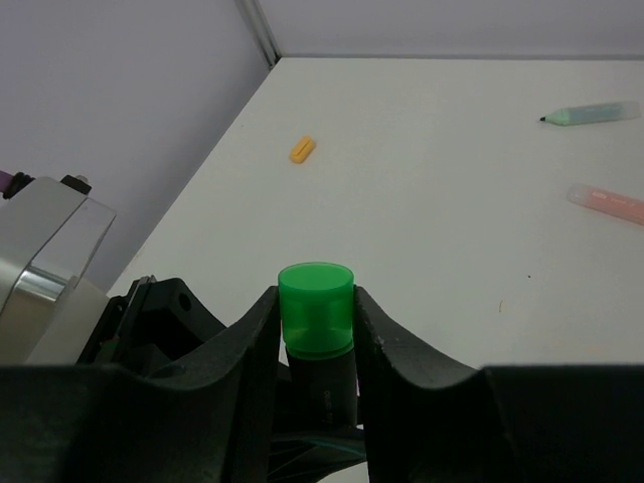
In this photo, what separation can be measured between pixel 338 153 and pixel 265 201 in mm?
133

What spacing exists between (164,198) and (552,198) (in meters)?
0.608

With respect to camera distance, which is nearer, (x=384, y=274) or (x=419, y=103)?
(x=384, y=274)

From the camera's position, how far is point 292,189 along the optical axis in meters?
0.587

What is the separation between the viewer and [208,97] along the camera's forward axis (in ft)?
2.438

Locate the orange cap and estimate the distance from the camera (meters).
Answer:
[303,150], 0.608 meters

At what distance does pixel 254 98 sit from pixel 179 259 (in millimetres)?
353

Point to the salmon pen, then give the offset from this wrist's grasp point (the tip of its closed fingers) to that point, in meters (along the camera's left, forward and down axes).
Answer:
(609, 201), offset (-0.308, 0.264, -0.064)

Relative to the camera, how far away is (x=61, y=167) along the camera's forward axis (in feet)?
1.816

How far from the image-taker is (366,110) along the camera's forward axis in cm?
63.1

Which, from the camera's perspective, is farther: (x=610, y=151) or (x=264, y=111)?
(x=264, y=111)

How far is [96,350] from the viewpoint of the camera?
141 mm

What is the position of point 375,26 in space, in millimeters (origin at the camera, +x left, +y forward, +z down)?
(-97, 681, -376)

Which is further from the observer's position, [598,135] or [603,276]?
[598,135]

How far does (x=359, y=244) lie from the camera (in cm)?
49.7

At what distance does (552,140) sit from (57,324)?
54.6 centimetres

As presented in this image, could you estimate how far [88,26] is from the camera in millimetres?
539

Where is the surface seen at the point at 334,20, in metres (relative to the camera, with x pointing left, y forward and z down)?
(-0.026, 0.708, -0.402)

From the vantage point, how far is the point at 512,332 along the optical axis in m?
0.385
